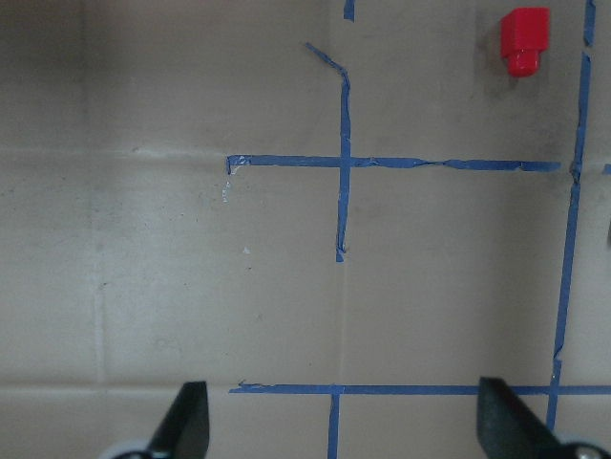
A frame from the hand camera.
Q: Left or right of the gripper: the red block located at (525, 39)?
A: From what I can see, right.
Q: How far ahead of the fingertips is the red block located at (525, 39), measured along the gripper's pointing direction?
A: About 267 mm along the axis.
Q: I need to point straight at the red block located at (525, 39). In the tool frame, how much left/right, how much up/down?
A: Move the gripper 186 mm right and 202 mm up.
